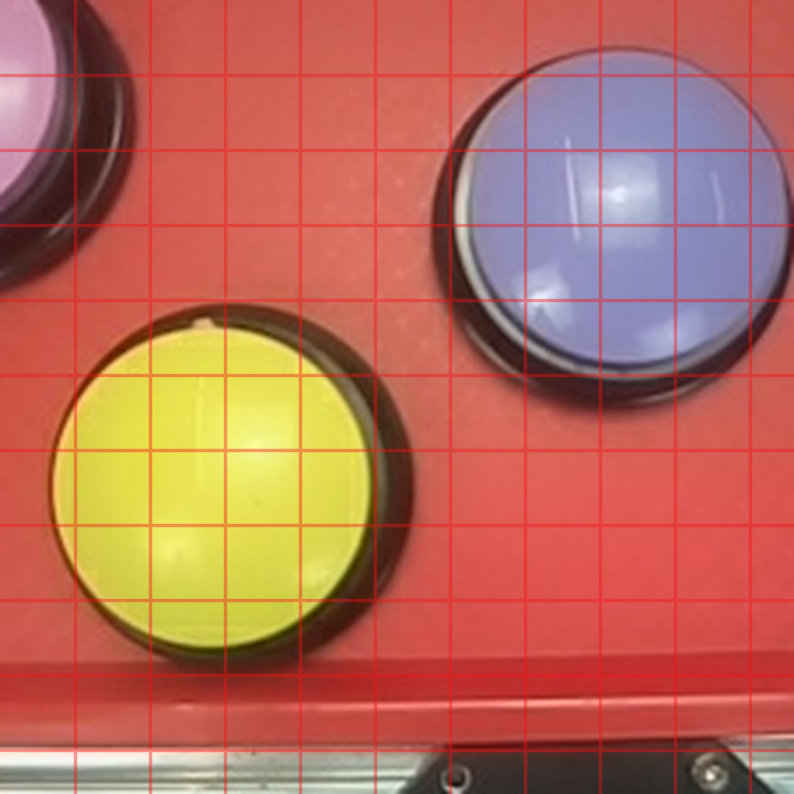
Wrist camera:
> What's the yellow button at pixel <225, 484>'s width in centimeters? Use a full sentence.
The breadth of the yellow button at pixel <225, 484> is about 7.1 centimetres.
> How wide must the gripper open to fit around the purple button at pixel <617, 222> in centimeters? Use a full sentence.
The physical width of the purple button at pixel <617, 222> comes out to 7.9 centimetres.
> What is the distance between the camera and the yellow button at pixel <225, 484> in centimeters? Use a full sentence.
Measured from the camera, the yellow button at pixel <225, 484> is 24.9 centimetres away.
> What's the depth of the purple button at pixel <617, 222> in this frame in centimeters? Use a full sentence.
The purple button at pixel <617, 222> has a depth from the camera of 26.0 centimetres.
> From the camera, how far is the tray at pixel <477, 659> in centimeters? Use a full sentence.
The tray at pixel <477, 659> appears at a camera distance of 28.5 centimetres.
